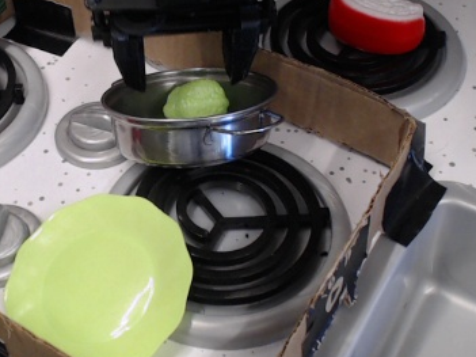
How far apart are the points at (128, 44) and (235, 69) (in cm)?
6.5
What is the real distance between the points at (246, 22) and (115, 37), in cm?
6.9
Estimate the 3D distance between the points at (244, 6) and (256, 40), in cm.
2.0
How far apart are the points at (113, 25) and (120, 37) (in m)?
0.008
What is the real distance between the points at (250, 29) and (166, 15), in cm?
4.6
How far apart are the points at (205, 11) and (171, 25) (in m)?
0.020
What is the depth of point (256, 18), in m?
0.436
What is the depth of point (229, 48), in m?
0.470
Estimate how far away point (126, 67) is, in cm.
45.5
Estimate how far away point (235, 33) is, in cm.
43.8
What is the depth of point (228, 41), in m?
0.475
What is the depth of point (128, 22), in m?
0.438
